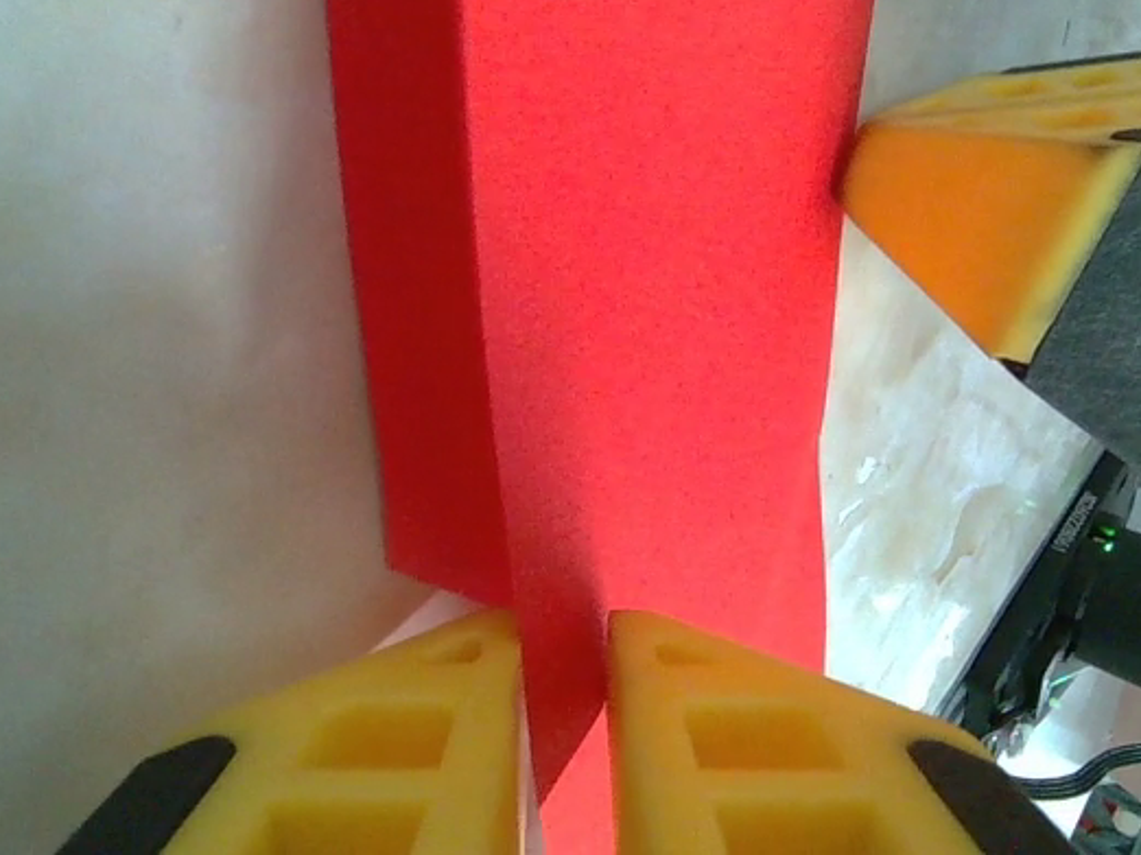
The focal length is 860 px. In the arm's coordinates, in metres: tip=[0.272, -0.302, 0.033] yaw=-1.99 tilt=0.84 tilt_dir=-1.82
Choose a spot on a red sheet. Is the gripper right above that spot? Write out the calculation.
Red sheet: pixel (600, 12)
Where the gripper would land: (570, 651)
Error right in the picture ≈ 0.012 m
Error up in the picture ≈ 0.066 m
Picture right, in the arm's axes = (cos(yaw), sin(yaw)) = (cos(-1.99), sin(-1.99)) = (-0.407, -0.913)
Picture up, in the arm's axes = (-sin(yaw), cos(yaw)) = (0.913, -0.407)
Move = error right × picture right + error up × picture up = 0.012 × (-0.407, -0.913) + 0.066 × (0.913, -0.407) = (0.055, -0.038) m
Target = tip + move = (0.272, -0.302) + (0.055, -0.038) = (0.327, -0.340) m
Distance to move = √(0.055² + (-0.038)²) = 0.067 m
Lined up (within 0.02 m)? 0.067 ≥ 0.02, so no
